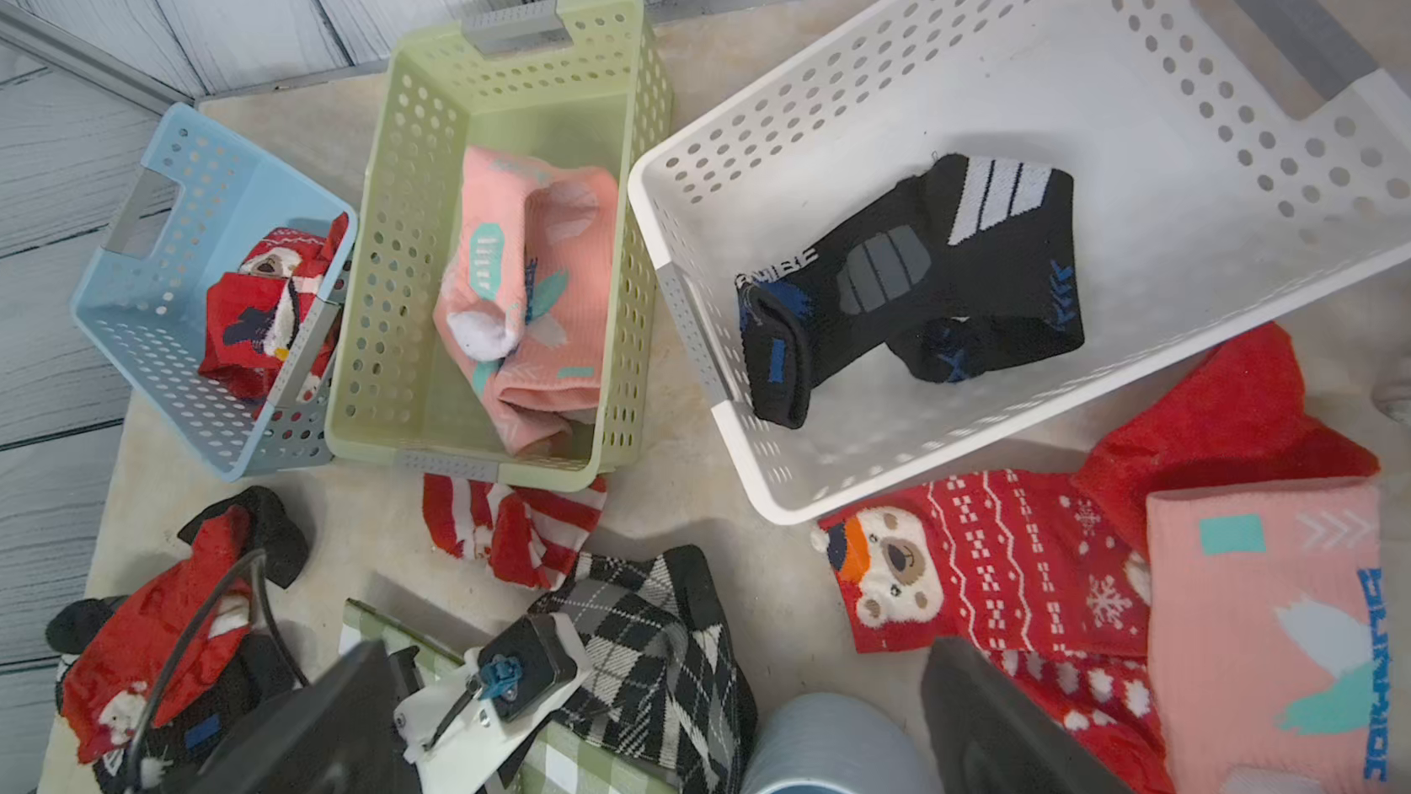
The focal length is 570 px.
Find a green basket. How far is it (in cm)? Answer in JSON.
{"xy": [541, 80], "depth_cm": 44.8}
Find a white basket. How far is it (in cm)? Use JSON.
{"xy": [1237, 210], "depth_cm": 29.2}
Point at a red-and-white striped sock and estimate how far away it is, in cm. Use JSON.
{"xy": [524, 530], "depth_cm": 36.4}
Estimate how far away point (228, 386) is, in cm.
51.1
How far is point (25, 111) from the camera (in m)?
0.559
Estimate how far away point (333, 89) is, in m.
0.564
